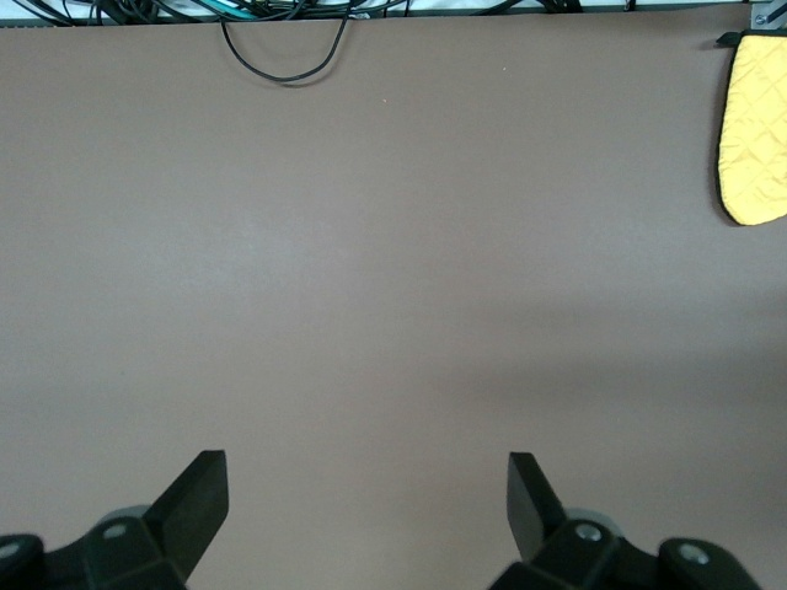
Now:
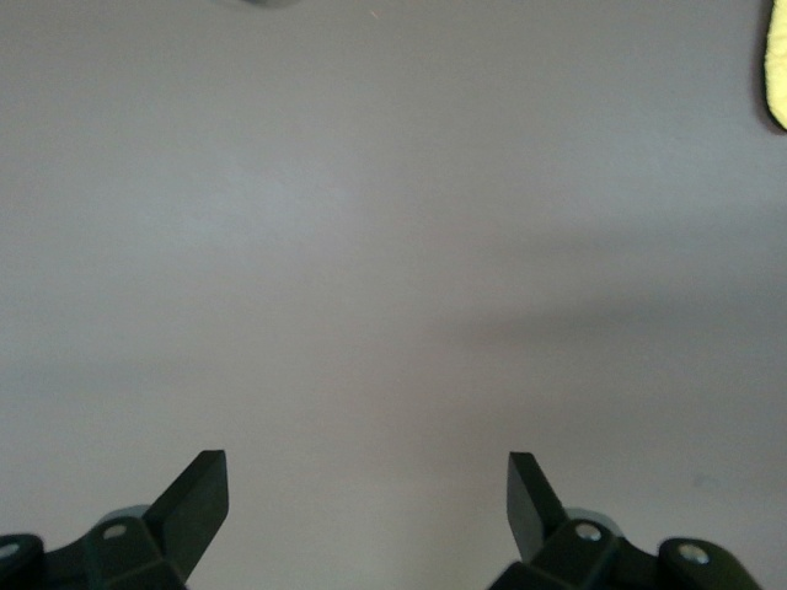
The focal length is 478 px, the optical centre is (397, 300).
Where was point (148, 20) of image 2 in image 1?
[184, 90]
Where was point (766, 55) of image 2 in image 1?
[719, 160]
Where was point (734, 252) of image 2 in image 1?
[697, 326]
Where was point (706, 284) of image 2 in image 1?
[672, 354]
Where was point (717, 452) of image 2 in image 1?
[685, 515]
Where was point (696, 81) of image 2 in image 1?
[662, 176]
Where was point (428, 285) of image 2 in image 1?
[419, 341]
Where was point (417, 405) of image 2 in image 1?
[403, 454]
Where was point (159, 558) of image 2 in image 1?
on the gripper
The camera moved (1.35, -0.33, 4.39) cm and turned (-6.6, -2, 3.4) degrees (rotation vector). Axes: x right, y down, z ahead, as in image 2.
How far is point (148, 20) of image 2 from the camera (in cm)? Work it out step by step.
Same point in image 1: (184, 90)
Lens distortion: small
Without the rotation = (184, 90) rotated by (6.6, 2, -3.4) degrees = (178, 38)
Parallax in x = 178 - 148 = 30 px
Pixels from centre = 178 - 397 = -219 px
Depth = (focal length × move right - pixels from centre × move ahead) / parallax = (478 × 1.35 - (-219) × 4.39) / 30 = (645.3 - (-961.41)) / 30 = 1606.71 / 30 = 53.6 cm
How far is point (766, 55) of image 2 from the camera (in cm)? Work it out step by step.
Same point in image 1: (719, 160)
Lens distortion: small
Without the rotation = (719, 160) rotated by (6.6, 2, -3.4) degrees = (748, 72)
Parallax in x = 748 - 766 = -18 px
Pixels from centre = 748 - 397 = 351 px
Depth = (focal length × move right - pixels from centre × move ahead) / parallax = (478 × 1.35 - 351 × 4.39) / (-18) = (645.3 - 1540.89) / (-18) = -895.59 / (-18) = 49.8 cm
